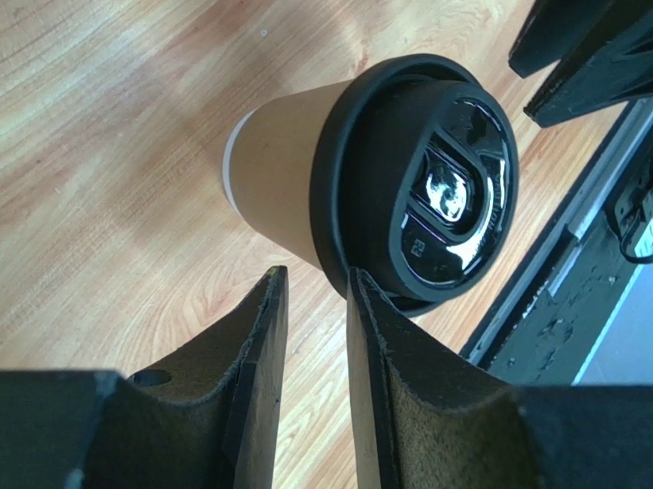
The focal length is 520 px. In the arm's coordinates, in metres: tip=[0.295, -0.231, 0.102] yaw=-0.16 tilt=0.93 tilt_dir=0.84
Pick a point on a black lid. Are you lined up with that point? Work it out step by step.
Black lid: at (413, 190)
Going straight down, the gripper lands at: (190, 235)
Error right in the image ≈ 0.025 m
Error up in the image ≈ 0.026 m
Image right, in the arm's axes = (cos(yaw), sin(yaw)) = (cos(-0.16), sin(-0.16)) = (0.987, -0.159)
Image up, in the arm's axes = (-sin(yaw), cos(yaw)) = (0.159, 0.987)
Move = error right * image right + error up * image up = 0.025 * (0.987, -0.159) + 0.026 * (0.159, 0.987) = (0.029, 0.022) m
New position = tip + move = (0.295, -0.231) + (0.029, 0.022) = (0.324, -0.209) m
Distance to move = sqrt(0.029^2 + 0.022^2) = 0.036 m
Lined up (within 0.02 m)? 0.036 >= 0.02, so no
